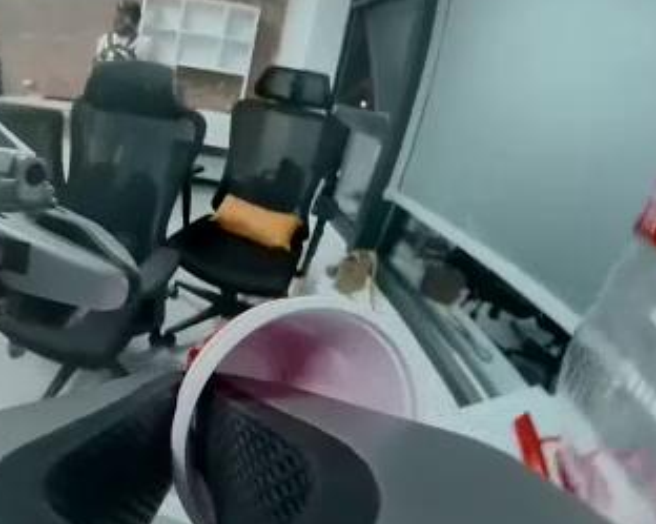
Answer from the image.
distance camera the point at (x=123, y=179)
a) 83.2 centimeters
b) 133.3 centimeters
a) 83.2 centimeters
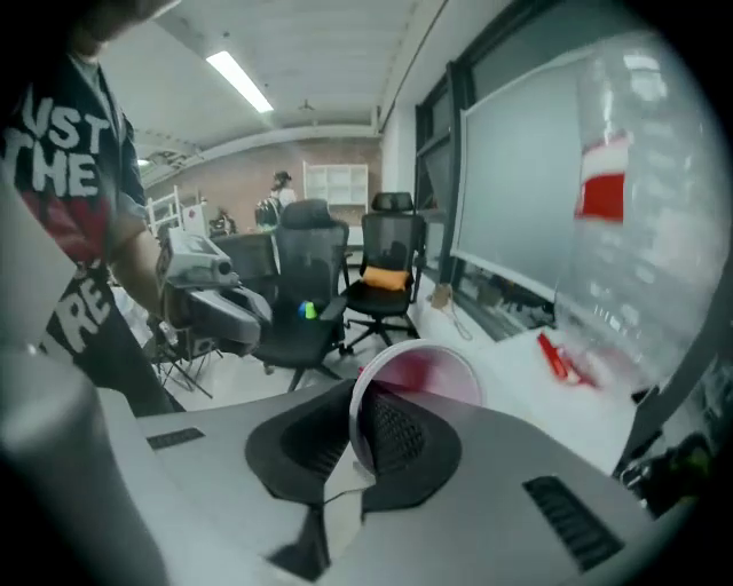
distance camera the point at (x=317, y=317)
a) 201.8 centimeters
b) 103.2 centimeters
b) 103.2 centimeters
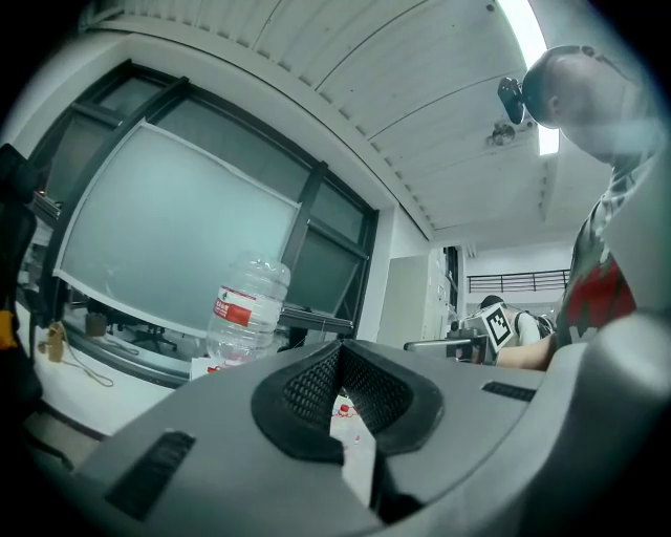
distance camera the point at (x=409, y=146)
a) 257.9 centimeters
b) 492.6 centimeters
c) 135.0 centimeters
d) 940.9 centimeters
c) 135.0 centimeters
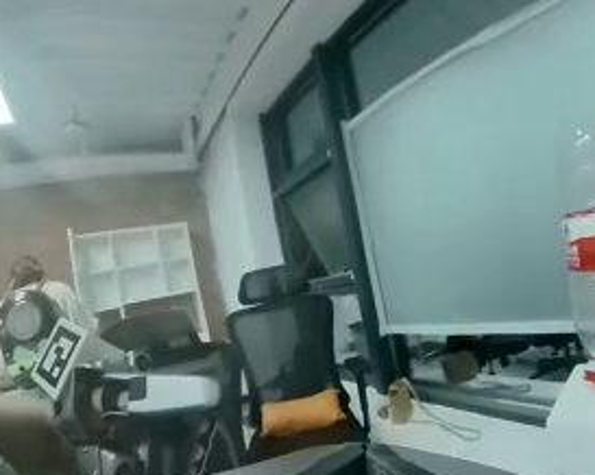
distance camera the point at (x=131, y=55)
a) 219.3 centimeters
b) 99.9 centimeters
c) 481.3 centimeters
a) 219.3 centimeters
